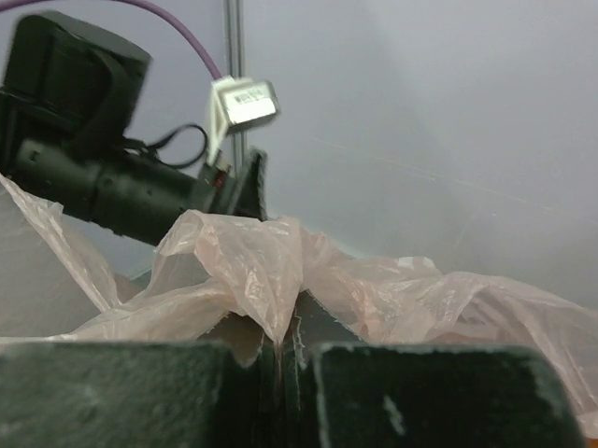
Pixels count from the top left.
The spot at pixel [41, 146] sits 23.7 centimetres from the camera.
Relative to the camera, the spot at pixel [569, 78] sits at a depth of 57.2 centimetres.
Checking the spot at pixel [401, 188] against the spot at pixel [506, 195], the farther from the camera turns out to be the spot at pixel [401, 188].
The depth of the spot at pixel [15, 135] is 22.9 centimetres.
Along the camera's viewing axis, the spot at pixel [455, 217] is 74.2 centimetres out.
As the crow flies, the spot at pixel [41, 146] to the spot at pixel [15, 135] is 1.4 centimetres.
